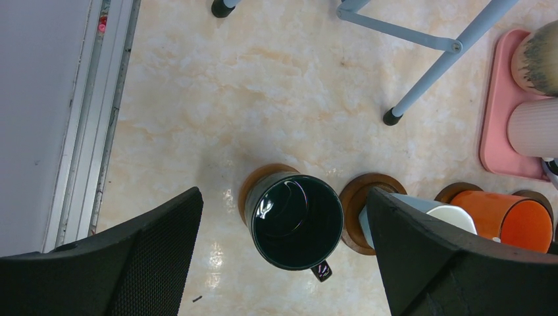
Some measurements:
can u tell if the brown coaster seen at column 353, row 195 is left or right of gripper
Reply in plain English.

Right, as far as I can tell.

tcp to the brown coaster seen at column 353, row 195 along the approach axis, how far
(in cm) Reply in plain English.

Something like 11.6 cm.

